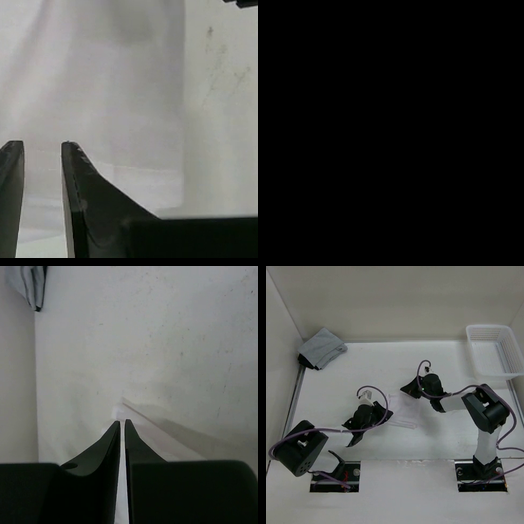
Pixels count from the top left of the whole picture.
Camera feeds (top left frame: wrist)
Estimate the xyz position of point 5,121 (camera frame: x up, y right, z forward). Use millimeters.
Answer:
(3, -52, 170)

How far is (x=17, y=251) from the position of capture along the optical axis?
0.628 ft

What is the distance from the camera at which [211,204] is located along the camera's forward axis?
37.9cm

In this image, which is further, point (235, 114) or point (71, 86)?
point (235, 114)

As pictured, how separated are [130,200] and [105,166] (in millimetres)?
139

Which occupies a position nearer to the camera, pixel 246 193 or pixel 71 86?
pixel 71 86

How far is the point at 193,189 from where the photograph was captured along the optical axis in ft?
1.143

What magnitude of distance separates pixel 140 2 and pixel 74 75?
0.070 metres

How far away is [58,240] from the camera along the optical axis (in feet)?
0.708

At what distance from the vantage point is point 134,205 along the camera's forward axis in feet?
0.296

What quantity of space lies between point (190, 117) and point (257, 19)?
7.20 inches

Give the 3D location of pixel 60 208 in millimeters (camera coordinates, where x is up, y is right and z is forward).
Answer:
(-40, -34, 206)

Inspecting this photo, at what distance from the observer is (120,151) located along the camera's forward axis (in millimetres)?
240

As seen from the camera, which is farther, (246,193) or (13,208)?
(246,193)

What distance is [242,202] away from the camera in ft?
1.468

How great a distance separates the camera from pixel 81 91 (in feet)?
0.689

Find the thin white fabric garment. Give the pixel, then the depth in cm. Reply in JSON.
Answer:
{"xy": [51, 26], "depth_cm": 19.2}
